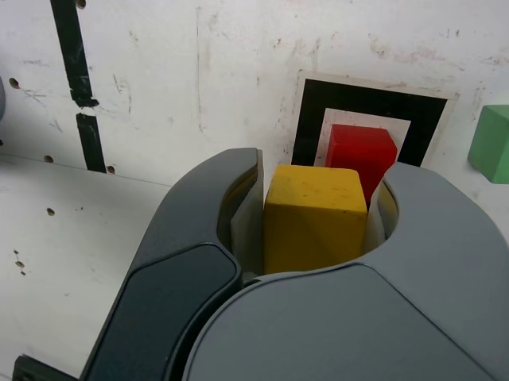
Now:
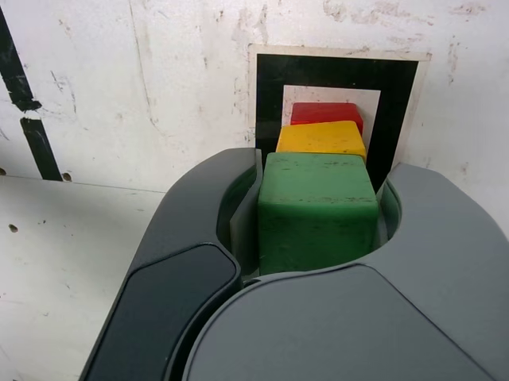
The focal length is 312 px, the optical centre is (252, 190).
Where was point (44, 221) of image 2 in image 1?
[81, 208]
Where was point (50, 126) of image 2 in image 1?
[103, 123]
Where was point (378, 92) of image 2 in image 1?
[408, 122]
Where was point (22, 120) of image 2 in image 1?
[78, 115]
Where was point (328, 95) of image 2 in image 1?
[364, 120]
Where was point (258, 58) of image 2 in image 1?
[306, 82]
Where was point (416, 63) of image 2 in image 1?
[445, 100]
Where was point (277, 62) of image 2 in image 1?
[322, 87]
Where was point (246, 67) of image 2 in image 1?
[294, 89]
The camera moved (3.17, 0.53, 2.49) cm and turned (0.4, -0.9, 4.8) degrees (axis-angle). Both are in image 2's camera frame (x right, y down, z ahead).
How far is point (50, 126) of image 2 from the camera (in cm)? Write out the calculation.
In image 1: (103, 123)
Lens distortion: small
Corrected for the turn = (103, 123) rotated by (-0.4, 0.9, -4.8) degrees = (104, 138)
Parallax in x = 104 - 50 = 54 px
Pixels from centre = 104 - 252 = -148 px
Depth = (focal length × move right - pixels from centre × move ahead) / parallax = (312 × 3.17 - (-148) × 2.49) / 54 = (989.04 - (-368.52)) / 54 = 1357.56 / 54 = 25.1 cm
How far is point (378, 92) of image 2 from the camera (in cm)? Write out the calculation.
In image 1: (408, 122)
Lens distortion: small
Corrected for the turn = (408, 122) rotated by (-0.4, 0.9, -4.8) degrees = (408, 111)
Parallax in x = 408 - 378 = 30 px
Pixels from centre = 408 - 252 = 156 px
Depth = (focal length × move right - pixels from centre × move ahead) / parallax = (312 × 3.17 - 156 × 2.49) / 30 = (989.04 - 388.44) / 30 = 600.6 / 30 = 20.0 cm
